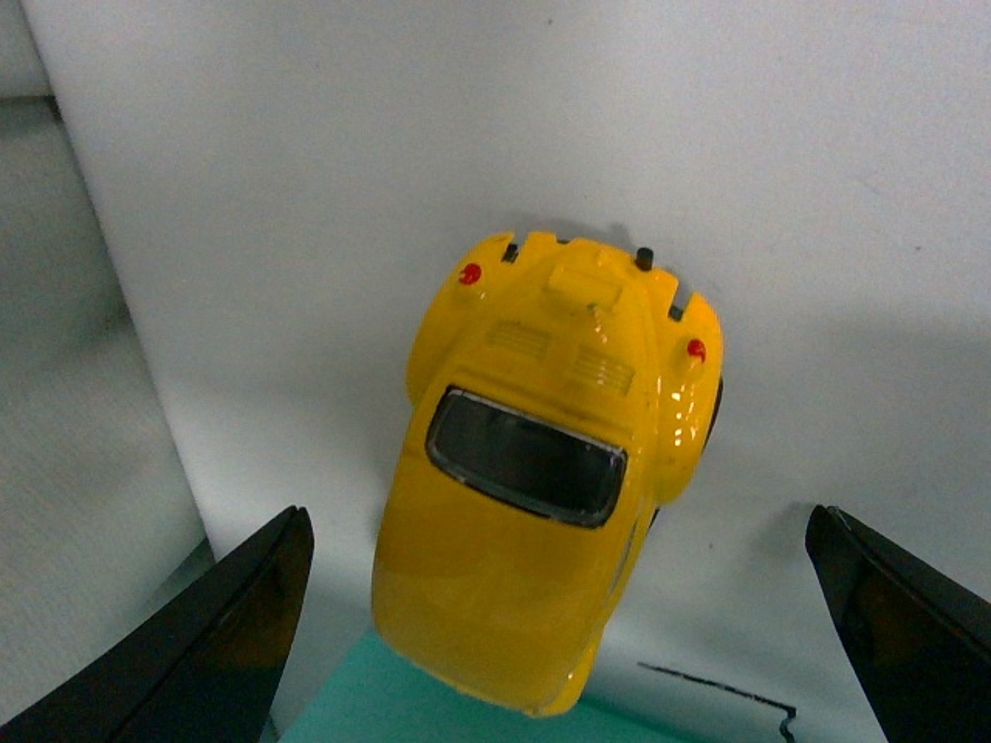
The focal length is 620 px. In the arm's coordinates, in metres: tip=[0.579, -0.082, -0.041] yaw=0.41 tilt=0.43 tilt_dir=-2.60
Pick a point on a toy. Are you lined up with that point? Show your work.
Toy: pixel (544, 479)
Going straight down, the gripper lands at: (549, 510)
Offset right in the image: about 0.004 m
Offset up in the image: about 0.021 m
Image right, in the arm's axes = (cos(yaw), sin(yaw)) = (cos(0.41), sin(0.41)) = (0.917, 0.399)
Image up, in the arm's axes = (-sin(yaw), cos(yaw)) = (-0.399, 0.917)
Move = offset right * image right + offset up * image up = 0.004 * (0.917, 0.399) + 0.021 * (-0.399, 0.917) = (-0.005, 0.021) m
New position = tip + move = (0.579, -0.082) + (-0.005, 0.021) = (0.574, -0.061) m
Distance to move = sqrt((-0.005)^2 + 0.021^2) = 0.022 m
Lined up (within 0.02 m)? 0.022 >= 0.02, so no
